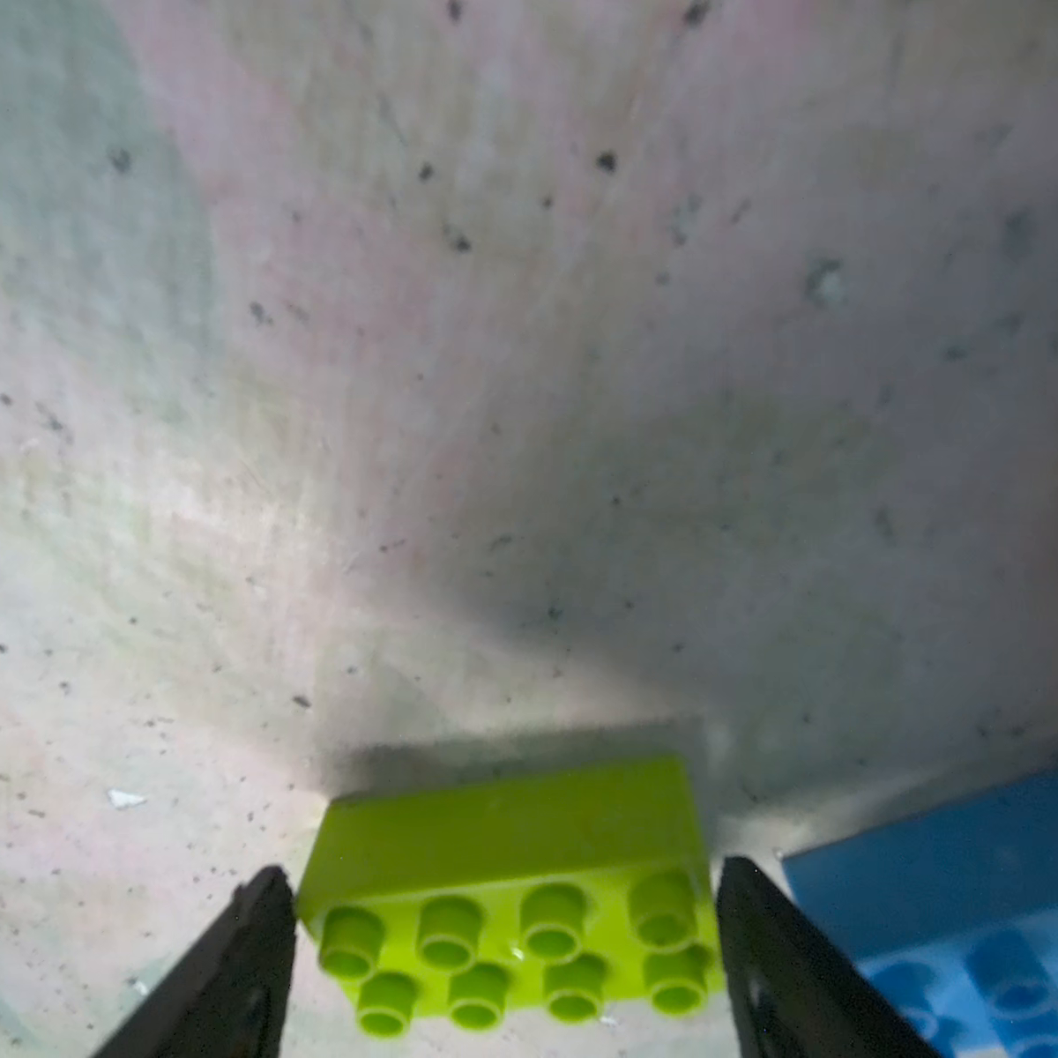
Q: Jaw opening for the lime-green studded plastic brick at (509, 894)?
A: About 1.5 in, judging by the image.
